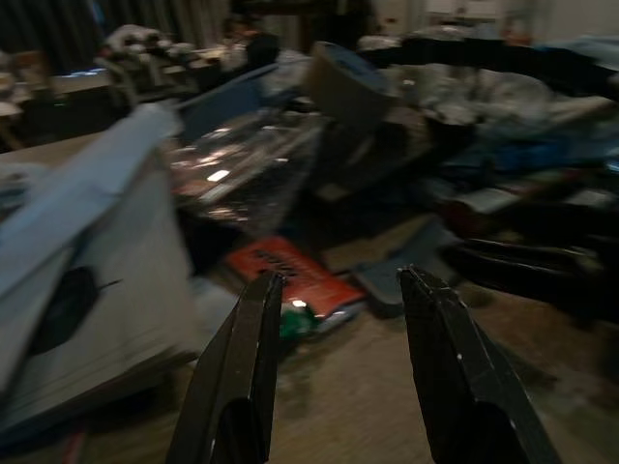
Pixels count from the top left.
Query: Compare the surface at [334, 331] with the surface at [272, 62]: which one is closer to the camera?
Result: The surface at [334, 331].
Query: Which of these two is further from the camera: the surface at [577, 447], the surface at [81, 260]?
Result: The surface at [81, 260].
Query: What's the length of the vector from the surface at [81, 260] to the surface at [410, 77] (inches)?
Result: 11.4 inches.
